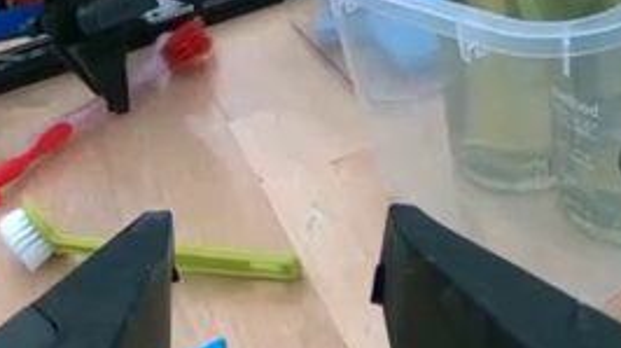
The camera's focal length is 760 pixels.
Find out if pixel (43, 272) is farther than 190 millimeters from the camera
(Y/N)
Y.
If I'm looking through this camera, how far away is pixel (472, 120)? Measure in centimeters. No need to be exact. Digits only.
35
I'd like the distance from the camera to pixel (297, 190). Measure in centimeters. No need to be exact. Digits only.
49
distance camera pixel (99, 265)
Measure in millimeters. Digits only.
83
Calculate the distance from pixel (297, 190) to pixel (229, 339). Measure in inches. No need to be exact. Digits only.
5
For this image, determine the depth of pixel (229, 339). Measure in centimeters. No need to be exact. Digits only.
39
